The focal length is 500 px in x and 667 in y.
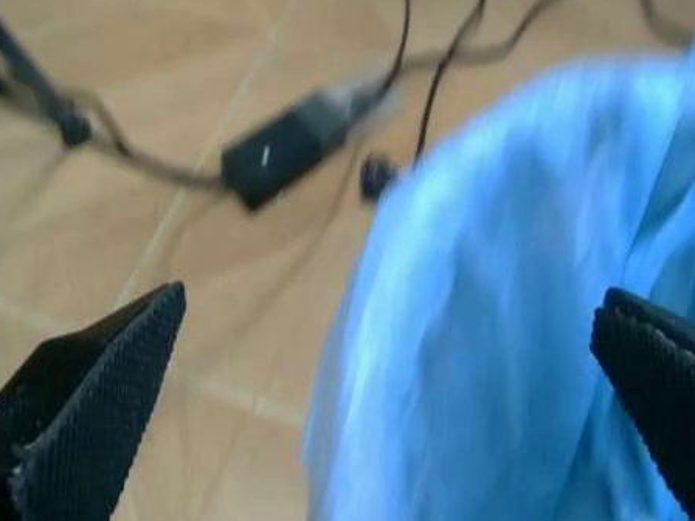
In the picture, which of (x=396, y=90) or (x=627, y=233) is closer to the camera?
(x=627, y=233)

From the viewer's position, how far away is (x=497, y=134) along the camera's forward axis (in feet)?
0.530

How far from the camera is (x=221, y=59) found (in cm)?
60.5

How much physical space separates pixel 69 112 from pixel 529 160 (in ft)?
1.695

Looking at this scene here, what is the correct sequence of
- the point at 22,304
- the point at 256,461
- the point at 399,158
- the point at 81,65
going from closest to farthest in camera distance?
the point at 256,461 → the point at 22,304 → the point at 399,158 → the point at 81,65

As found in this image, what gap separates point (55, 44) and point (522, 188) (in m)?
0.642

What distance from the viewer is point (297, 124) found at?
0.514 metres

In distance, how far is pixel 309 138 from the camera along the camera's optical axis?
0.509 metres

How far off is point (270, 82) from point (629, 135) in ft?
1.501

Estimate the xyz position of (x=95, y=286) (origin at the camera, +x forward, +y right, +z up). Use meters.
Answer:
(0.438, -0.220, -0.017)

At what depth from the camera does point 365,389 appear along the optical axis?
0.418 feet

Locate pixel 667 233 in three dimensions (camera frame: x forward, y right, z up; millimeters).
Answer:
(190, 123, 8)

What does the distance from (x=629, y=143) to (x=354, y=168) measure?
13.50 inches

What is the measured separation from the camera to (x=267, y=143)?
49.8 centimetres

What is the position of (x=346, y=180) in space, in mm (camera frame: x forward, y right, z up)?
(500, 1, 59)

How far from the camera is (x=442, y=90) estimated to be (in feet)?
1.871

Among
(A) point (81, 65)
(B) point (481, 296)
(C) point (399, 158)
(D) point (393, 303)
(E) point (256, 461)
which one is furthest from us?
(A) point (81, 65)

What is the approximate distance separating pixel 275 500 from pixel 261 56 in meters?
0.408

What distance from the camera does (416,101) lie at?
56.2cm

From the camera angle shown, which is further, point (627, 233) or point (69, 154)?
point (69, 154)

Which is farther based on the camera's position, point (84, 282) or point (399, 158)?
point (399, 158)

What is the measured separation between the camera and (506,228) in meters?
0.179

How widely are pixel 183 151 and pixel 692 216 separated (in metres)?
0.456
